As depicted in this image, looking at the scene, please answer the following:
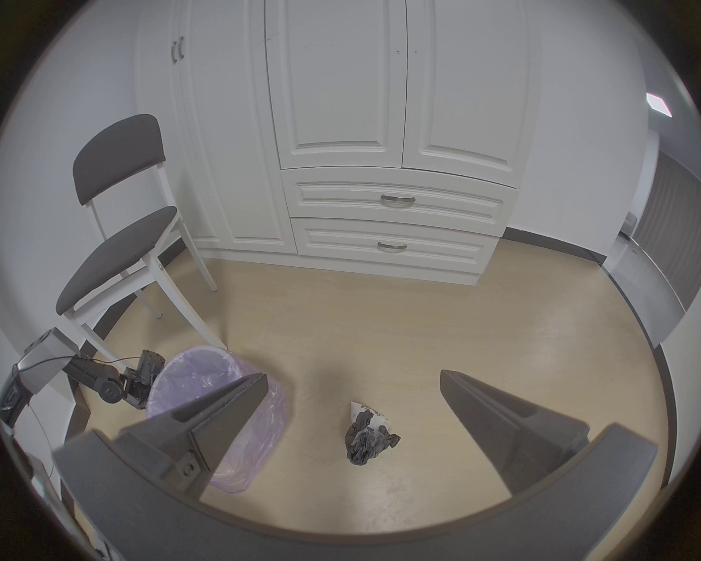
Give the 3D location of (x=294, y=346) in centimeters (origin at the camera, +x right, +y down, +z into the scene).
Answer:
(-18.3, 21.1, 58.7)

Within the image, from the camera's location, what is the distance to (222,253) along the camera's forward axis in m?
0.931

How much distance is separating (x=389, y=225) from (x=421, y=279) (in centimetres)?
29.5

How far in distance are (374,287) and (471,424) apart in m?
0.721

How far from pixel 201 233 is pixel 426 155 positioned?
1.094 metres

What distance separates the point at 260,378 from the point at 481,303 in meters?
0.848

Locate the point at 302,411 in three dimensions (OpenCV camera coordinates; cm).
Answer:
(-12.8, 34.6, 43.8)

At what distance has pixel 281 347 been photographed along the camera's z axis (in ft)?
1.903

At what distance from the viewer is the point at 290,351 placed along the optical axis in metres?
0.572

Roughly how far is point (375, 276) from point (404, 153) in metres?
0.496

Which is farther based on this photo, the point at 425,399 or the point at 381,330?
the point at 381,330

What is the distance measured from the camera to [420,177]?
1.679 feet

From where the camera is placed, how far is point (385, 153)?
492 mm

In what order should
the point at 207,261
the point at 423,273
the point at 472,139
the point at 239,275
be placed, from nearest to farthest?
the point at 472,139, the point at 423,273, the point at 239,275, the point at 207,261

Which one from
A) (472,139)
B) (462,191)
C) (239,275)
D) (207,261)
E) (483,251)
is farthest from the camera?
(207,261)

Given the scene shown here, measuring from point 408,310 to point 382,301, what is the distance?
0.104 m

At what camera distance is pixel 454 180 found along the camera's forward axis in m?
0.492

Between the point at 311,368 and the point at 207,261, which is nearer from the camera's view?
the point at 311,368

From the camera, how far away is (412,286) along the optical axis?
0.773 metres

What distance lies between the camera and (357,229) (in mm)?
684

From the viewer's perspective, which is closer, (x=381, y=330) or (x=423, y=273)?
(x=381, y=330)

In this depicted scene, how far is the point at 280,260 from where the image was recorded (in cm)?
88.4

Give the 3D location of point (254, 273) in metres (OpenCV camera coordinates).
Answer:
(-0.471, -0.039, 0.869)
